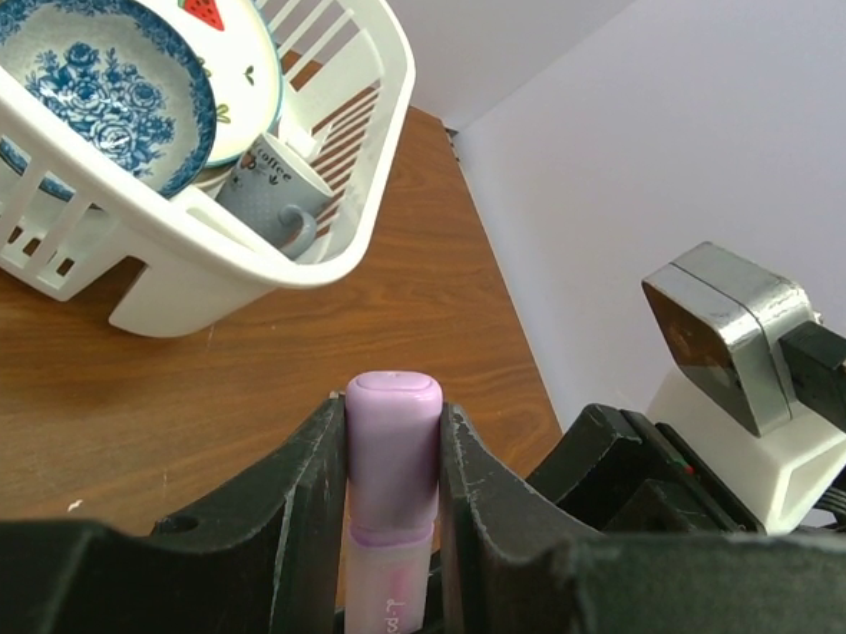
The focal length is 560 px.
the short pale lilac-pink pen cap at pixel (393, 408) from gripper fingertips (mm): 19
